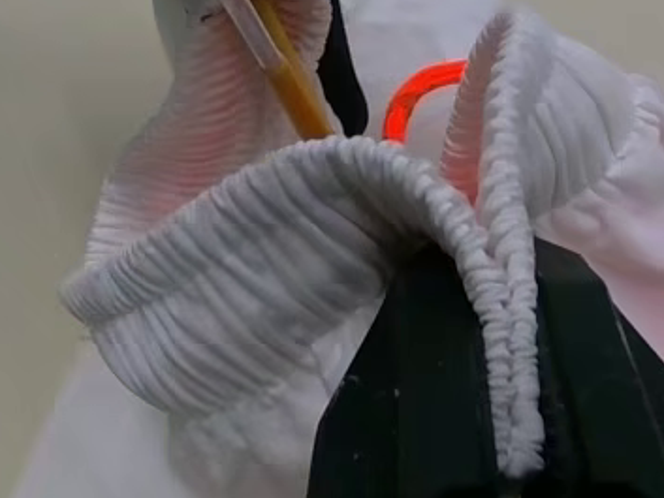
From the viewpoint of this photo, the ribbed waistband near (x=305, y=215) is 3.3 inches away.
From the viewpoint of this photo, the spot at (x=311, y=188) is 3.3 inches away.
From the viewpoint of this photo, the spot at (x=177, y=305) is 3.9 inches away.
